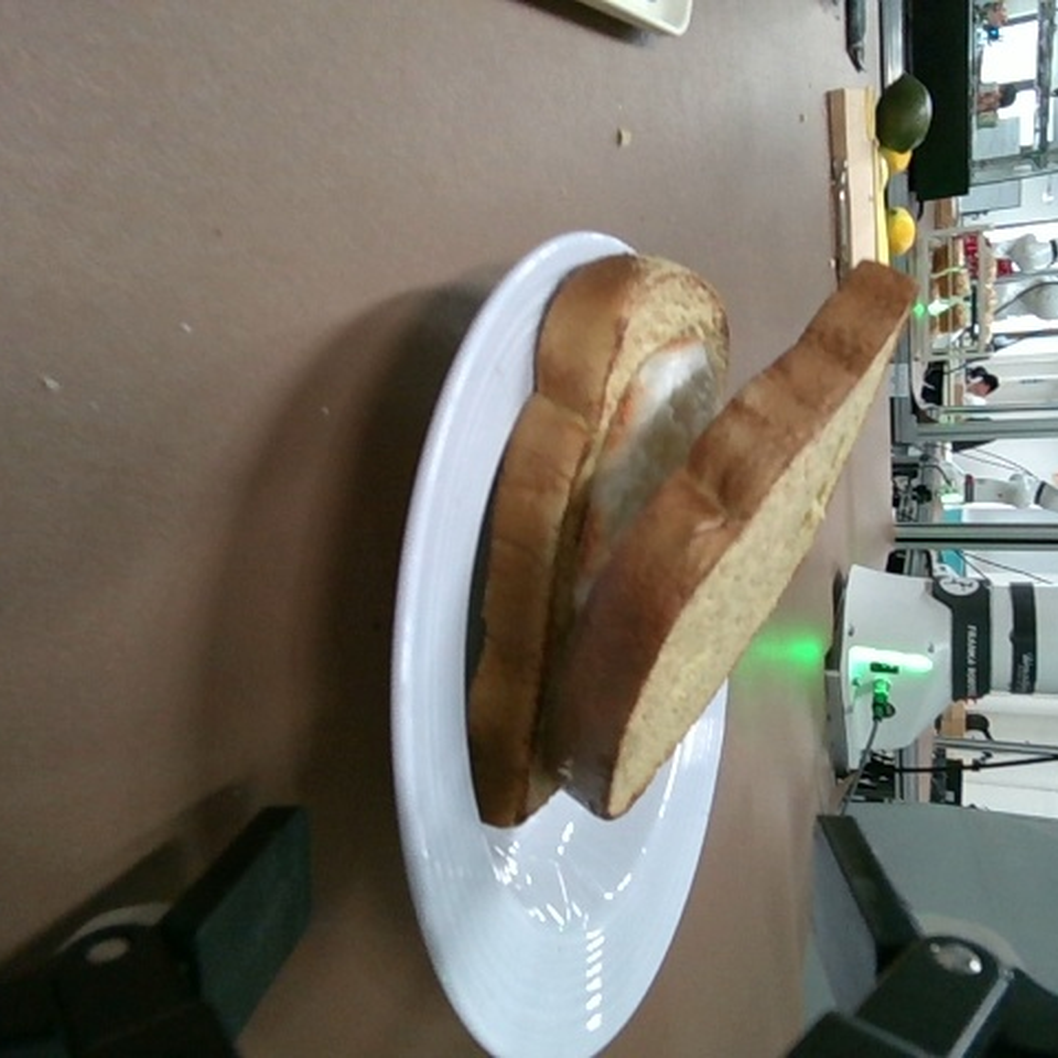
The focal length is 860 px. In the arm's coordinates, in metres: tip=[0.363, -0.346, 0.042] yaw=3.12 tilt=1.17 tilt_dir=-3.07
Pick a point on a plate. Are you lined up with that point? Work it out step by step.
Plate: pixel (591, 893)
Where the gripper would land if it went straight down: (467, 847)
Error right in the picture ~ 0.073 m
Error up in the picture ~ -0.039 m
Picture right, in the arm's axes = (cos(yaw), sin(yaw)) = (cos(3.12), sin(3.12)) = (-1.000, 0.022)
Picture up, in the arm's axes = (-sin(yaw), cos(yaw)) = (-0.022, -1.000)
Move = error right * picture right + error up * picture up = 0.073 * (-1.000, 0.022) + (-0.039) * (-0.022, -1.000) = (-0.072, 0.041) m
Target = tip + move = (0.363, -0.346) + (-0.072, 0.041) = (0.291, -0.305) m
Length of the move = sqrt((-0.072)**2 + 0.041**2) = 0.083 m
Lined up (within 0.02 m)? 0.083 >= 0.02, so no
